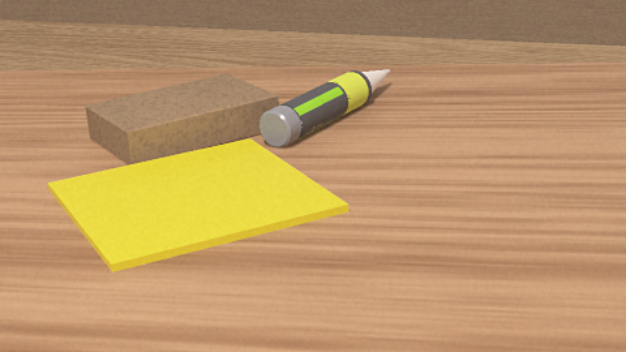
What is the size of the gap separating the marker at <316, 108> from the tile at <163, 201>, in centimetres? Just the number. 0.4
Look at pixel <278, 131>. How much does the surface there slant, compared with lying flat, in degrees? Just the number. 90
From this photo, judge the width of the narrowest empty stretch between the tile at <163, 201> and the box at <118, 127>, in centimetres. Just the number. 0.4
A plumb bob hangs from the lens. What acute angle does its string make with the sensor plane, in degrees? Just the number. 21
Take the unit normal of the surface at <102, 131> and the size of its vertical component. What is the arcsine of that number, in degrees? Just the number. 0
